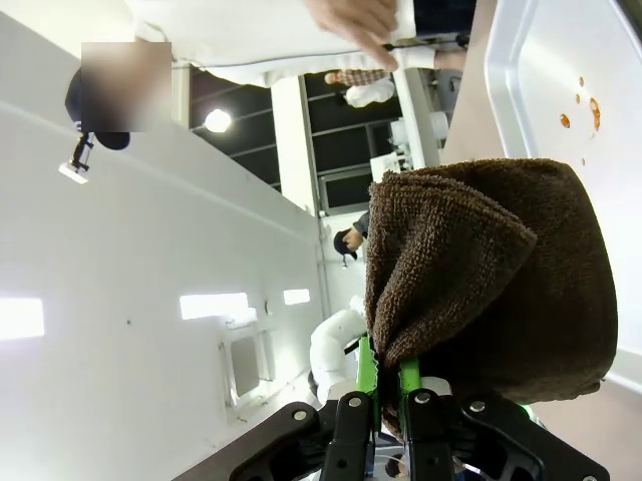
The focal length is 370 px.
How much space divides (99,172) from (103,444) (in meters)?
1.59

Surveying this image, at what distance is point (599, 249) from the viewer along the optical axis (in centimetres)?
11.1

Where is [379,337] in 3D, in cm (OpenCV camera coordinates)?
(2.3, 3.0, 12.6)

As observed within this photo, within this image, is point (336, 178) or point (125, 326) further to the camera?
point (336, 178)

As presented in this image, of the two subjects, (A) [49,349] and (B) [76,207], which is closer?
(A) [49,349]

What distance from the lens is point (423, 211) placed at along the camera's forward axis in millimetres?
118

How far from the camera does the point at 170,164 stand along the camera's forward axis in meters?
2.73

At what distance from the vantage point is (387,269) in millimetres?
128

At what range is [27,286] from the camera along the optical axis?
4.437 feet

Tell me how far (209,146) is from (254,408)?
2588 millimetres

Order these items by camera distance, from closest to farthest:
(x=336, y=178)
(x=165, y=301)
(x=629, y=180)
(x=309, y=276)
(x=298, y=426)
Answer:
1. (x=298, y=426)
2. (x=629, y=180)
3. (x=165, y=301)
4. (x=309, y=276)
5. (x=336, y=178)

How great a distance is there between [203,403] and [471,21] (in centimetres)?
280.1

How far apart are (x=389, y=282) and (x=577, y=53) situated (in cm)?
26.4

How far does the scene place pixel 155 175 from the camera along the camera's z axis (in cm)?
252.3

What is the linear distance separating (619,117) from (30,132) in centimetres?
218.3

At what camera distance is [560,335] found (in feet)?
0.38

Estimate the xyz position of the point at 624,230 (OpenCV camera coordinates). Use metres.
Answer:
(0.232, -0.016, 0.204)

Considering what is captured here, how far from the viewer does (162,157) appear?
2.63 m

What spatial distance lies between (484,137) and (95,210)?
2.07m

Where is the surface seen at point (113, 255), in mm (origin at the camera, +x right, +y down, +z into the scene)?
(-1224, 19, 1994)

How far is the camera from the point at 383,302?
126 millimetres

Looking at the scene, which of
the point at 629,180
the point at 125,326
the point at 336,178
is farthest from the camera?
the point at 336,178

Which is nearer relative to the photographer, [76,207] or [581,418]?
[581,418]
